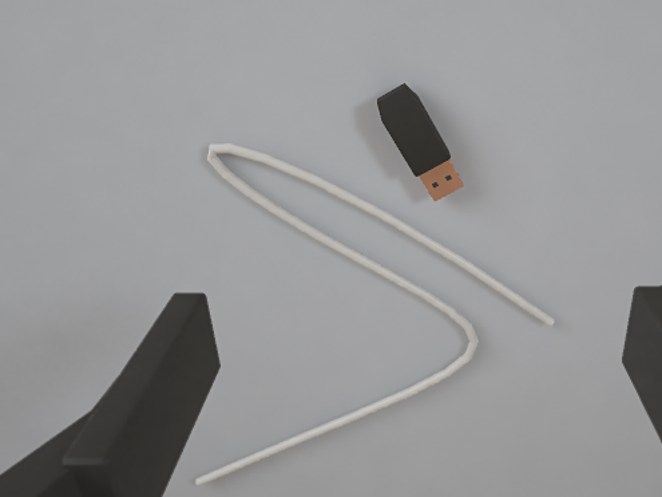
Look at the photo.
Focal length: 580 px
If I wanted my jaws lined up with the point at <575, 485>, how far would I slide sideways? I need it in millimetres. 76 mm right
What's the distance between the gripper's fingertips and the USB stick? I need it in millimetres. 102 mm
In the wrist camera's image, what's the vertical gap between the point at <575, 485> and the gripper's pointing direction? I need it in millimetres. 172 mm down
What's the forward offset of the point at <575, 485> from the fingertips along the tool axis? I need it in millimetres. 108 mm
